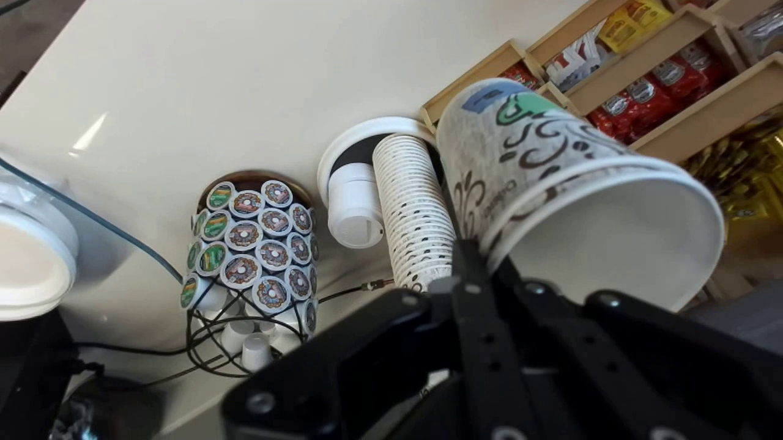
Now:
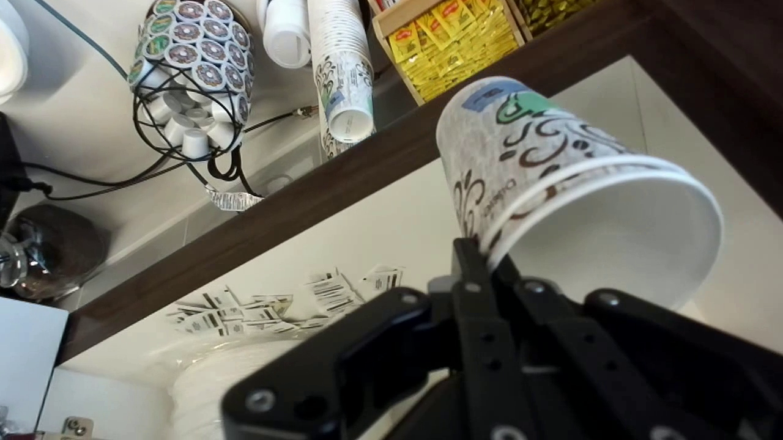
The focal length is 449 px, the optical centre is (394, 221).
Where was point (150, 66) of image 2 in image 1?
[205, 285]
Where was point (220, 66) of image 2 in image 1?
[283, 274]
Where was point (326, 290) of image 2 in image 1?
out of view
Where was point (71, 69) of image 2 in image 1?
[121, 257]
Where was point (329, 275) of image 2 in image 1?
out of view
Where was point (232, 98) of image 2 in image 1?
[298, 308]
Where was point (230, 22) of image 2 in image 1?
[290, 205]
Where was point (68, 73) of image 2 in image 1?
[118, 260]
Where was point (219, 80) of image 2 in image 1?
[283, 296]
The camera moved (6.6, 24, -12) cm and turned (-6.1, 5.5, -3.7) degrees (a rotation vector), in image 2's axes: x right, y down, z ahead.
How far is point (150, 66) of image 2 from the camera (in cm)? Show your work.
Match in image 1: (205, 285)
Lens distortion: small
Corrected for the turn = (205, 285) rotated by (6.1, -5.5, 3.7) degrees = (151, 224)
Disparity in y = 224 − 66 = 158 px
Pixels from centre = 224 − 221 = 3 px
Depth = (focal length × move down − pixels from centre × move ahead) ÷ disparity = (449 × 24 − 3 × (-12)) ÷ 158 = (10776 − (-36)) ÷ 158 = 10812 ÷ 158 = 68.4 cm
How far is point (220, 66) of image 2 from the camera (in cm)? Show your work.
Match in image 1: (283, 274)
Lens distortion: small
Corrected for the turn = (283, 274) rotated by (6.1, -5.5, 3.7) degrees = (235, 218)
Disparity in y = 218 − 66 = 152 px
Pixels from centre = 218 − 221 = -3 px
Depth = (focal length × move down − pixels from centre × move ahead) ÷ disparity = (449 × 24 − (-3) × (-12)) ÷ 152 = (10776 − 36) ÷ 152 = 10740 ÷ 152 = 70.7 cm
